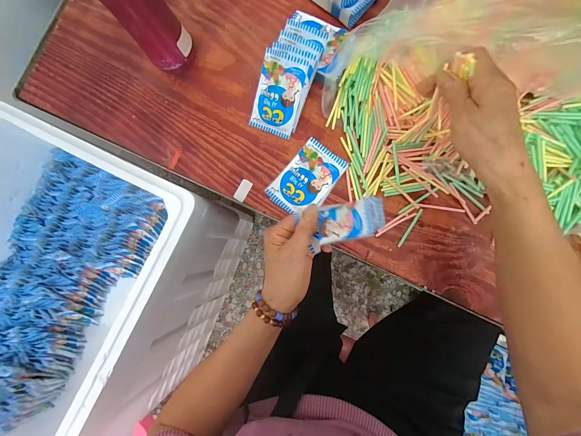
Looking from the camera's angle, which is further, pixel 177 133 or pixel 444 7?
pixel 177 133

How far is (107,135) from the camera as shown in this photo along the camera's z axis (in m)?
0.434

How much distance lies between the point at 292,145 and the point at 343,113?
87 millimetres

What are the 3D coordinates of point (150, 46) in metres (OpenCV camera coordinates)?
(-0.193, -0.236, 0.363)

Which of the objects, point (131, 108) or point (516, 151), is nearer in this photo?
point (516, 151)

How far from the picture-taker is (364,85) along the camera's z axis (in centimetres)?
36.7

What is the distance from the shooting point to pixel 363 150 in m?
0.372

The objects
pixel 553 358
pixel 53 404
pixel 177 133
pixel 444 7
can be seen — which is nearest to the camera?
pixel 553 358

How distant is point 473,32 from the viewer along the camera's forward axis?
11.69 inches

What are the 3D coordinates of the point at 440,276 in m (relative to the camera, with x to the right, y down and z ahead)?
(0.200, 0.078, 0.350)

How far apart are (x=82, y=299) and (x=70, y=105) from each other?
0.383m

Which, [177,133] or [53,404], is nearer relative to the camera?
[177,133]

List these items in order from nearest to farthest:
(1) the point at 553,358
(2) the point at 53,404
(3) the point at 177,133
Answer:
(1) the point at 553,358 < (3) the point at 177,133 < (2) the point at 53,404

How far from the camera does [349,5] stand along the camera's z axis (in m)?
0.373

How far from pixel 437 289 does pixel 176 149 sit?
0.427m

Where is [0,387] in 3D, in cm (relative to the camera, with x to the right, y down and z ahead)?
(-53.8, 31.4, 48.8)

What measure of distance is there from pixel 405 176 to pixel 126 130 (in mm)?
436

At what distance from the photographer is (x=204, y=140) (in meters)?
0.406

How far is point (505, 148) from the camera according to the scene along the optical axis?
0.236 metres

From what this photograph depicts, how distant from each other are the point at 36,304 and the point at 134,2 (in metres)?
0.565

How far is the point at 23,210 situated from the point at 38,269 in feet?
0.425

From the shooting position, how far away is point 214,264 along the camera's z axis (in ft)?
1.868

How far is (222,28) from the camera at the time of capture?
42.0 centimetres
